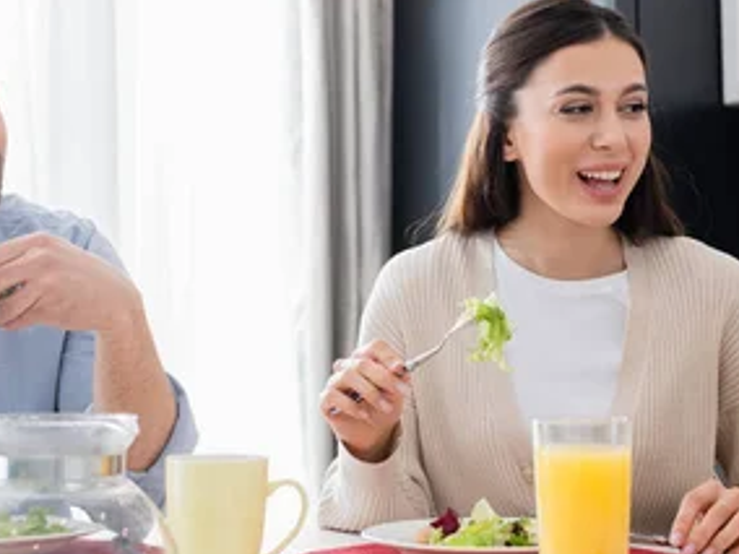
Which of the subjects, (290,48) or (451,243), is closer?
(451,243)

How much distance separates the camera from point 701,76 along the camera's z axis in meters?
3.50

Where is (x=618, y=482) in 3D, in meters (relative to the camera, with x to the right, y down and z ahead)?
(0.17, 0.14, 1.02)

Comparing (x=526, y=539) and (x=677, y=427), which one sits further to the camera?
(x=677, y=427)

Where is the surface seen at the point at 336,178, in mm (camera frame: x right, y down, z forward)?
(-79, -243, 3609)

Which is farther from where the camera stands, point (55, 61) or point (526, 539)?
point (55, 61)

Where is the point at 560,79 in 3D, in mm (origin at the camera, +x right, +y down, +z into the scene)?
(250, -258, 1908)

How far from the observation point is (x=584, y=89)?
1.89m

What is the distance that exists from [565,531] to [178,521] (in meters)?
0.35

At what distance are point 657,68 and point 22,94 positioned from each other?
1.44 m

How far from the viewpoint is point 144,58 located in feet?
10.8

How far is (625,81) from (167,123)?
5.34 ft

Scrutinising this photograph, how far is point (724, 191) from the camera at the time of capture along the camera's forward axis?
3.52 m

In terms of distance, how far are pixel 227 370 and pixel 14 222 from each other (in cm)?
147

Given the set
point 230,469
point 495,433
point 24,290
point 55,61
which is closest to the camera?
point 230,469

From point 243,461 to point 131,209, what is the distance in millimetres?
2094

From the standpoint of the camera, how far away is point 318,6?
3.50m

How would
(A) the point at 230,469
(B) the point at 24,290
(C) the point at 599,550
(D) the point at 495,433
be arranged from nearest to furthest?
(C) the point at 599,550 → (A) the point at 230,469 → (B) the point at 24,290 → (D) the point at 495,433

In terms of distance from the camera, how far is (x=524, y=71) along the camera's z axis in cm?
196

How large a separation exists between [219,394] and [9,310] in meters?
1.95

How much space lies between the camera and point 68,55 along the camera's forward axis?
318cm

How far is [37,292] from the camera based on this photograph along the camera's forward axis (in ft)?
4.64

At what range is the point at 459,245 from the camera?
76.8 inches
